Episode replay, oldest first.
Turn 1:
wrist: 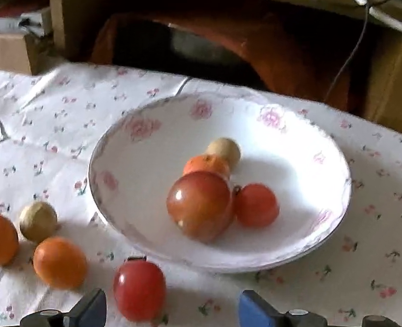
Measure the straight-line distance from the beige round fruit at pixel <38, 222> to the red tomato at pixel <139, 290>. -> 9.1 cm
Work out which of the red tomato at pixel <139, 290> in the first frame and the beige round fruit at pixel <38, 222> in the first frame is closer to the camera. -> the red tomato
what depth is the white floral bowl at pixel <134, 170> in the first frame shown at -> 26.2 cm
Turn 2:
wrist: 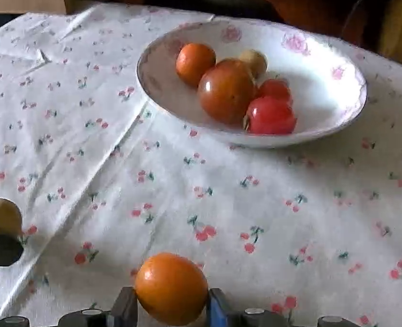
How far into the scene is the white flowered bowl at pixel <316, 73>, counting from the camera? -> 30.4 cm
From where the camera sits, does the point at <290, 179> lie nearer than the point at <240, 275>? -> no
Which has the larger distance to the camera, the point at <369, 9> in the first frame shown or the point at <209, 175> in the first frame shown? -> the point at <369, 9> in the first frame shown
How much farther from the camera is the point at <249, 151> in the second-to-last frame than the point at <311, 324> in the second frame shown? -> 13.3 cm
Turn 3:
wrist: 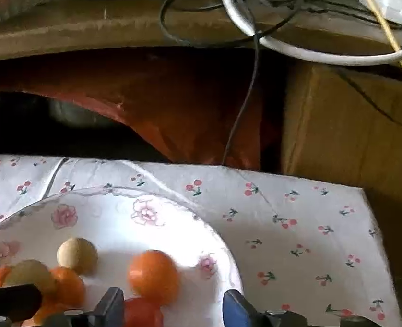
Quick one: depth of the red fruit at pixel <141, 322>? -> 17.0 cm
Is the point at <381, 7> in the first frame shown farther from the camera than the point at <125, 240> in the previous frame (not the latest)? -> yes
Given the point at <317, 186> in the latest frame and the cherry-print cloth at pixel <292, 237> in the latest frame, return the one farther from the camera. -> the point at <317, 186> in the latest frame
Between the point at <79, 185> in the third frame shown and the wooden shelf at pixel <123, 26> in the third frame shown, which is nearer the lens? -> the wooden shelf at pixel <123, 26> in the third frame shown
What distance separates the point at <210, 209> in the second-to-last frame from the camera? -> 21.3 cm
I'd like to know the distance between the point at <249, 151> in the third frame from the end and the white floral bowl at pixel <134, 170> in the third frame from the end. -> 9.5 cm
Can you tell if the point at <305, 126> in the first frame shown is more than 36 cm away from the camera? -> no
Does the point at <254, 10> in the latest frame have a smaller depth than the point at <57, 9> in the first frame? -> yes
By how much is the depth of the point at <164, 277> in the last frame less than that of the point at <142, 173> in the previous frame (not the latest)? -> 3.8 cm
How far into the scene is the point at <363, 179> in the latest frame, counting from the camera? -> 31.4 cm
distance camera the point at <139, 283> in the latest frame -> 19.5 cm
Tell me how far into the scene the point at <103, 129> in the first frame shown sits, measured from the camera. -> 32.4 cm
